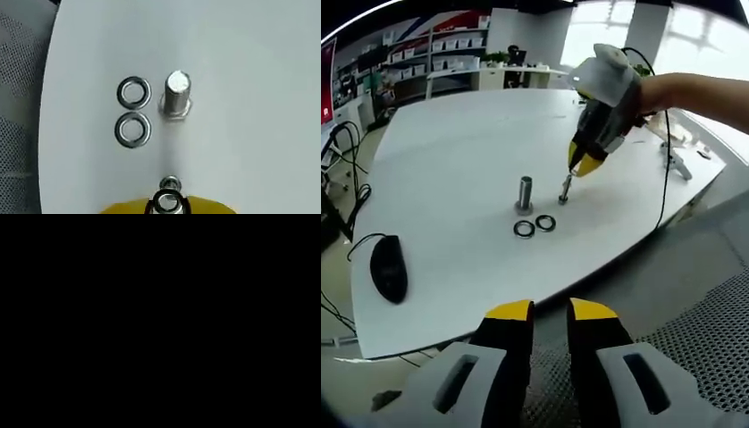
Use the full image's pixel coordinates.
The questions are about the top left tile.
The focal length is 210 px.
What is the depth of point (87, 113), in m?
0.215
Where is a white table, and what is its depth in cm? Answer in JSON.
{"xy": [274, 68], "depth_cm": 21.9}
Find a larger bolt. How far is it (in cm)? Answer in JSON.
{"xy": [176, 94], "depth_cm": 14.7}
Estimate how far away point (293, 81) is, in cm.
21.4
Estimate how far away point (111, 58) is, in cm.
23.2
